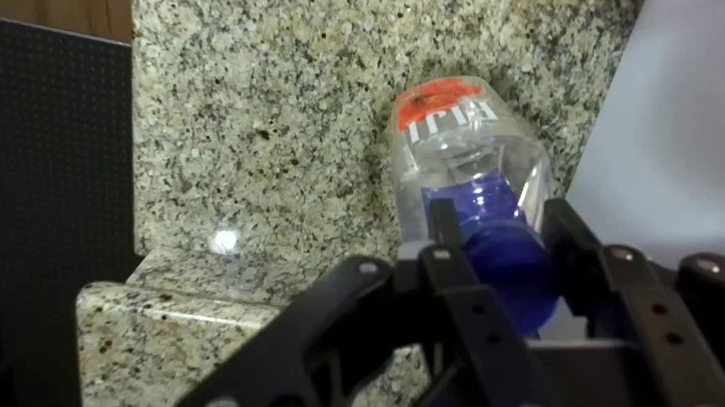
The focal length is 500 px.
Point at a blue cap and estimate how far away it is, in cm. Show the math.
Pixel: (506, 253)
Opposite edges: (486, 224), (547, 319)
Size in the image = √((547 - 486)² + (319 - 224)²) = 113 px
Physical size ≈ 3.4 cm
Distance = focal length × physical size / size in the image = 500 × 3.4 / 113 = 15.0 cm
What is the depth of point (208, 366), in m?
0.495
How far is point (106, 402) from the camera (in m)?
0.512
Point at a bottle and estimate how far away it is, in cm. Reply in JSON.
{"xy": [469, 155], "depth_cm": 20.2}
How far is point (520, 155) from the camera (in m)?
0.198
